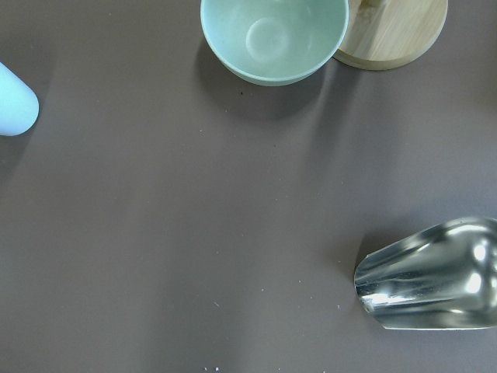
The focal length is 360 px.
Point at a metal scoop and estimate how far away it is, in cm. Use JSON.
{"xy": [431, 276], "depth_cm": 32.6}
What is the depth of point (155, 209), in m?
0.363
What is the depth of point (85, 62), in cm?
38.3
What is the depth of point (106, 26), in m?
0.387
